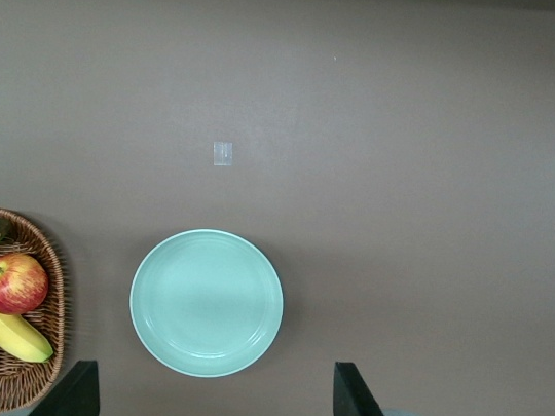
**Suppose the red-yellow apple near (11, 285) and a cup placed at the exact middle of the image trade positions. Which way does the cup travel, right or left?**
left

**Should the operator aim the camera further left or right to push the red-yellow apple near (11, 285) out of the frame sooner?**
right

